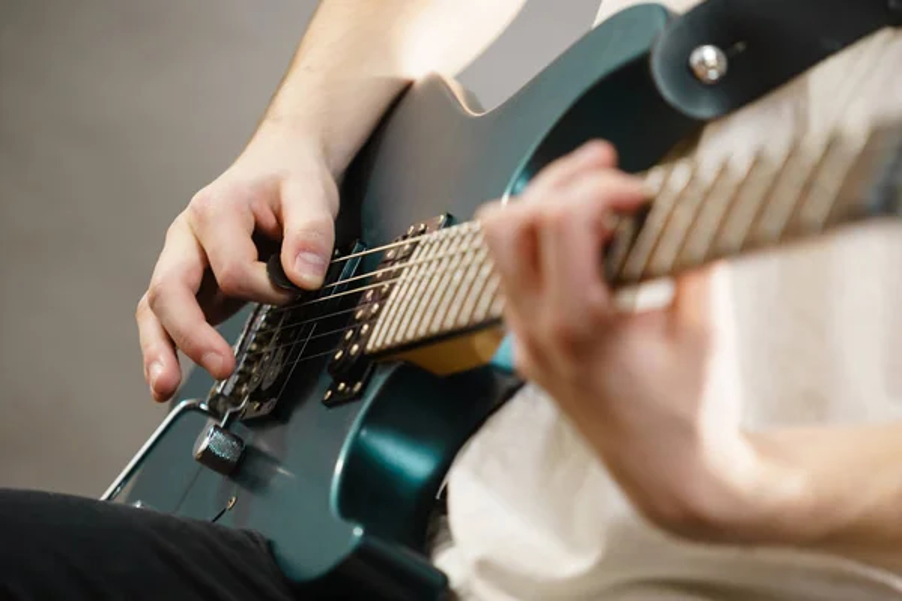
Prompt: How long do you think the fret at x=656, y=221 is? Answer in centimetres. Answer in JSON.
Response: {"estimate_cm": 5.0}

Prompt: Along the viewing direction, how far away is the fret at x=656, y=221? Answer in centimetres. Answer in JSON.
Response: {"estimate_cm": 49.9}

